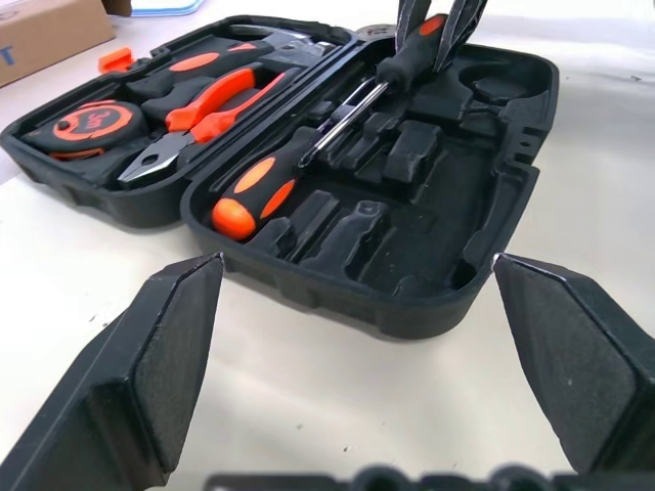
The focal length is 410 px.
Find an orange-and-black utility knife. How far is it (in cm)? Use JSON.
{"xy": [100, 125], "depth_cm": 24.0}
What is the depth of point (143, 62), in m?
0.295
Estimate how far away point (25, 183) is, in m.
0.250
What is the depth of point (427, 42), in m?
0.261
